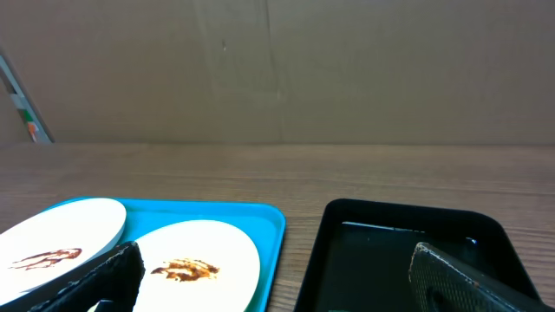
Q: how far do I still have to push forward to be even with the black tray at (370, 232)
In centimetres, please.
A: 21.1 centimeters
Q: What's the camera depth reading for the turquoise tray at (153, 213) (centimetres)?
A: 45.1 centimeters
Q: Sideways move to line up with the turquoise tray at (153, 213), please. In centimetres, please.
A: left 19.8 centimeters
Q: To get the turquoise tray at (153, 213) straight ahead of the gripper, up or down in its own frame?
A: down
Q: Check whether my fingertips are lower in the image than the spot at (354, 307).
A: no
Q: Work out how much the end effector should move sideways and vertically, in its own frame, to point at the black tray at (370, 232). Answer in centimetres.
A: right 12.0 centimeters and down 16.6 centimeters
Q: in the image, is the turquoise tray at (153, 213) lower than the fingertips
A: no
